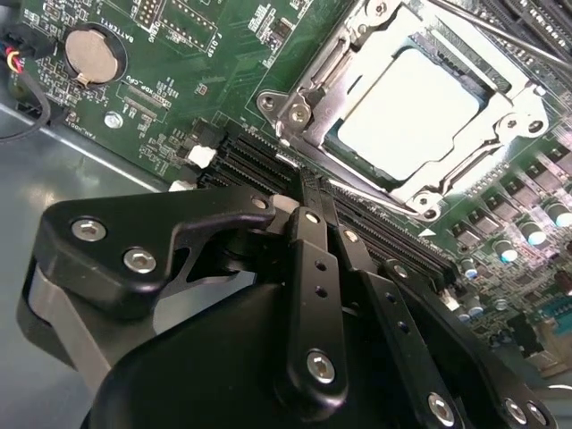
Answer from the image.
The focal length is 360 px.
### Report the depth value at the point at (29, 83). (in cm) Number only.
13.1

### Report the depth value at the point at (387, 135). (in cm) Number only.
14.2

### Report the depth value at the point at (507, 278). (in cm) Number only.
19.5

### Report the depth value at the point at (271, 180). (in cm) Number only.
16.7

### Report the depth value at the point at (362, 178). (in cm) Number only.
16.0

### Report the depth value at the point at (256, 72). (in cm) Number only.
14.0

